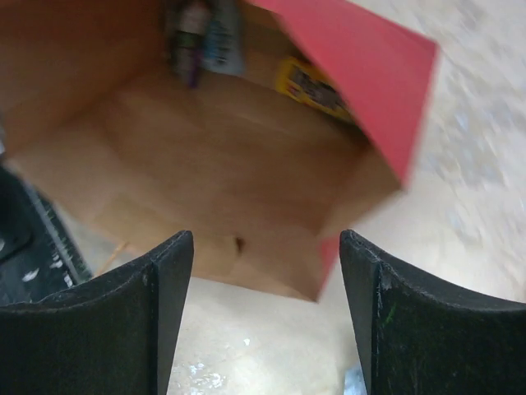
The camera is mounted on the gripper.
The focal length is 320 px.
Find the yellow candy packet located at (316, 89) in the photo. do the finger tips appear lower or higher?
Lower

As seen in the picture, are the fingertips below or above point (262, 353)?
Above

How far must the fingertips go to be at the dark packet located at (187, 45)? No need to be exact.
31 cm

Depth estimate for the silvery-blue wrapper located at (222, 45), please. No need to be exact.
40 cm

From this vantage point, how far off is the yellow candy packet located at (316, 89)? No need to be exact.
37 cm

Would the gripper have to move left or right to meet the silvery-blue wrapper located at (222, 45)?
Left

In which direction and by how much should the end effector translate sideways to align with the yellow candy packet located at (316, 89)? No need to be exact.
Right 6 cm

